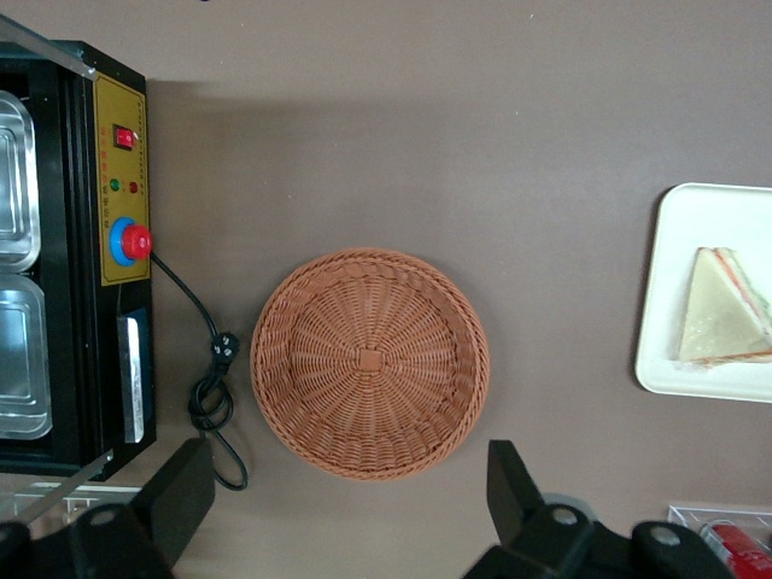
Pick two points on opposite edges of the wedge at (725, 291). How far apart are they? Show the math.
Actual size ≈ 14.6 cm
Opposite edges: (725, 247), (725, 362)
Size in the image = 362 - 247 = 115 px
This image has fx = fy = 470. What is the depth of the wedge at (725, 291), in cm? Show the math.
Distance from the camera = focal length × actual size / size in the image = 470 × 14.6 / 115 = 59.7 cm
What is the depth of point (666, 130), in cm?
56.1
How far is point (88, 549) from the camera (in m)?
0.094
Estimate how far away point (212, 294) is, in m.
0.629
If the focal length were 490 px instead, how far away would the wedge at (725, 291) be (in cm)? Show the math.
Distance from the camera = focal length × actual size / size in the image = 490 × 14.6 / 115 = 62.2 cm
